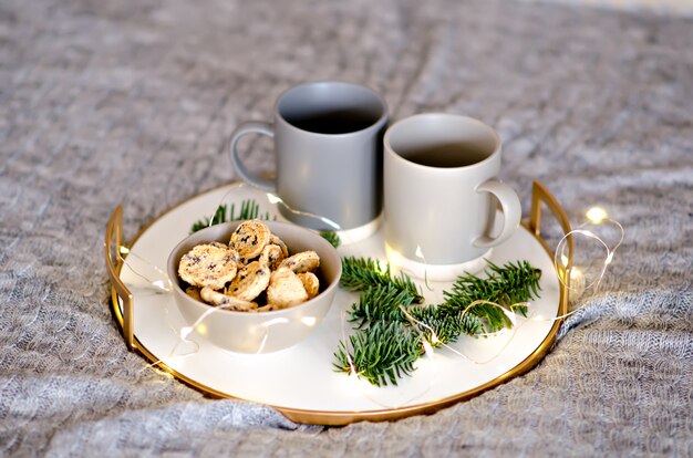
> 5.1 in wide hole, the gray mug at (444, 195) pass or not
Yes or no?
Yes
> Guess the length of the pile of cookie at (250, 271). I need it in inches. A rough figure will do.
4
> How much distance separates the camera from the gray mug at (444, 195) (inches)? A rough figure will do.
39
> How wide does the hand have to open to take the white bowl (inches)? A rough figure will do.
4
